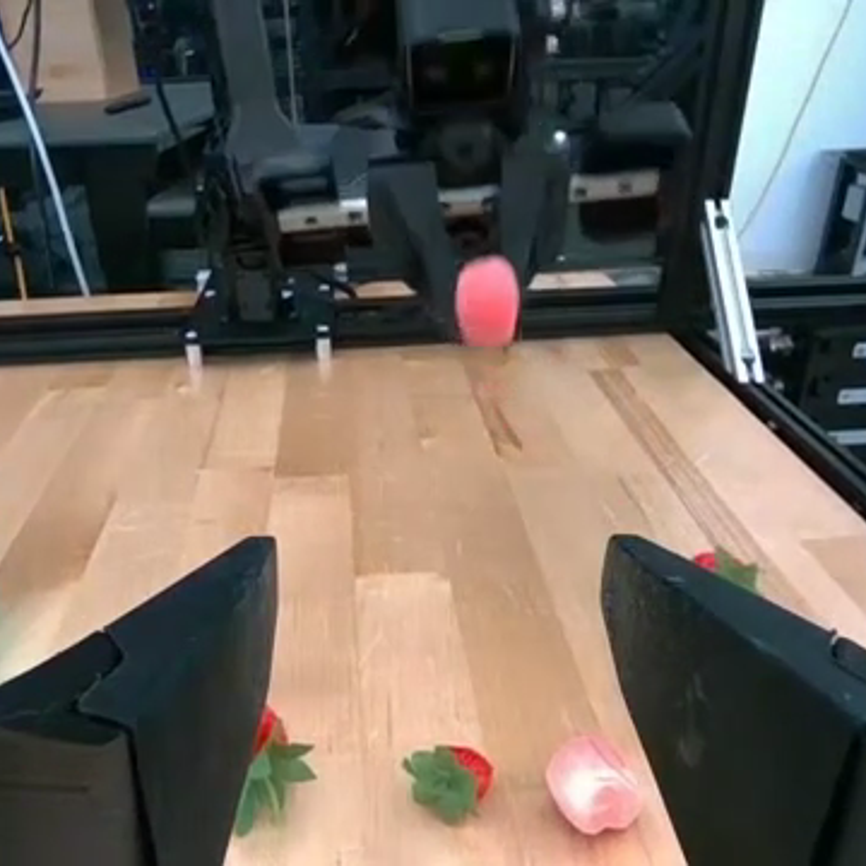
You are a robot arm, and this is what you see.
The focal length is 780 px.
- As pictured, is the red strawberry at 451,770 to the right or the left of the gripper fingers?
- Right.
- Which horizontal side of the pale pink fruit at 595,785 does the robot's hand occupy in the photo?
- Left.
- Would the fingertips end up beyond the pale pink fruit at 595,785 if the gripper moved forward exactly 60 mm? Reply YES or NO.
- NO.
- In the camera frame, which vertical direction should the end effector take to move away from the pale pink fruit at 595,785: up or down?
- Up.
